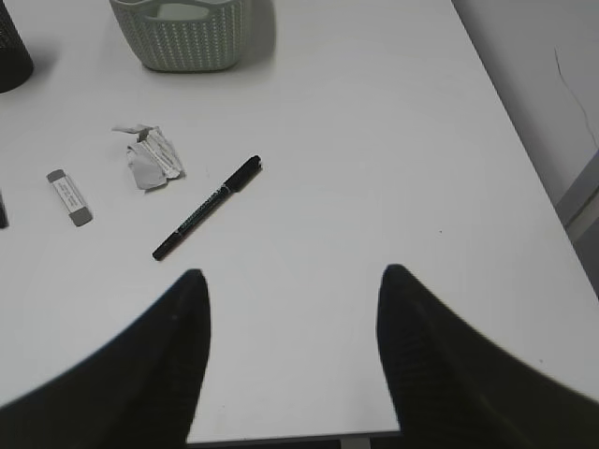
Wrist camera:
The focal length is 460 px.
Q1. How far does point (324, 364) lie from the point of view of this shot? Roughly is fine.
A1. 333 mm.

Q2. which is deeper point (346, 219) or point (119, 383)
A2. Point (346, 219).

Q3. Taking 800 mm as the threshold, is point (511, 342) beyond it from the camera? (Y/N)
A3. N.

